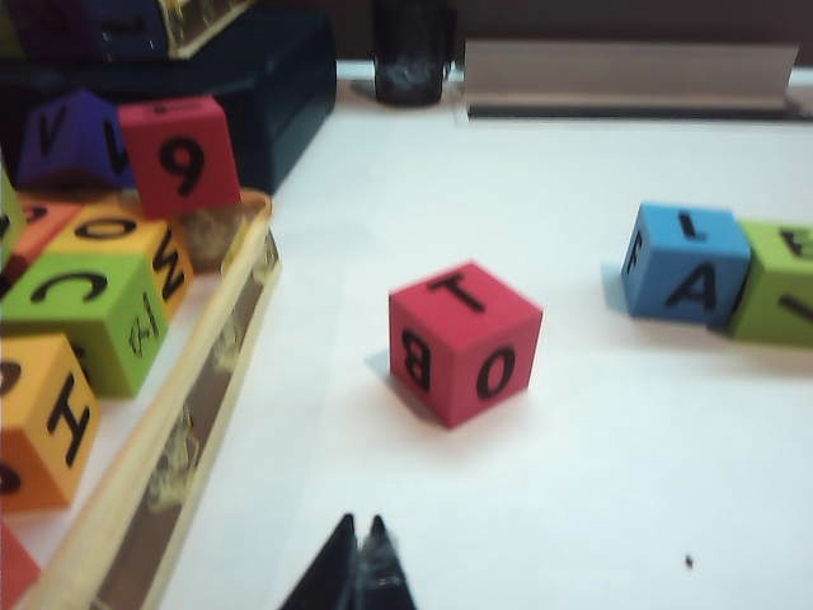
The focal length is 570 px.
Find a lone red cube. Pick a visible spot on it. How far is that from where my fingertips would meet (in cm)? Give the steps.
Where the fingertips would meet: pixel (360, 537), depth: about 9.5 cm
Lone red cube: pixel (463, 345), depth: about 23.8 cm
Forward = object depth - fingertip depth = 23.8 - 9.5 = 14.3 cm
Right of the fingertips: about 2.8 cm
Down from the fingertips: about -2.2 cm
Straight-line distance = sqrt(forward^2 + right^2 + down^2) = sqrt(14.3^2 + 2.8^2 + (-2.2)^2) = 14.7 cm
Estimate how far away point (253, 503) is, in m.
0.23
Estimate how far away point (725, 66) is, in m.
0.65
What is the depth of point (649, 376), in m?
0.30
